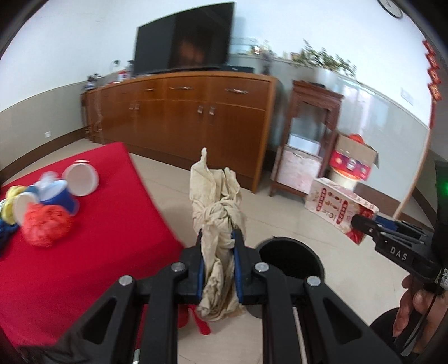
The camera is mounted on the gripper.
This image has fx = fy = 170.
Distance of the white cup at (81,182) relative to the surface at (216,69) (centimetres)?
130.7 cm
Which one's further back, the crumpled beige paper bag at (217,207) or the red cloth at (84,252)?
the red cloth
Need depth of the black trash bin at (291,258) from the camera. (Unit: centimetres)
53.3 cm
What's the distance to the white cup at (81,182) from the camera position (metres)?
0.261 m
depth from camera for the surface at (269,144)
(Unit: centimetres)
123.7 cm
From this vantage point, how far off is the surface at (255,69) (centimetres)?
109.7 cm
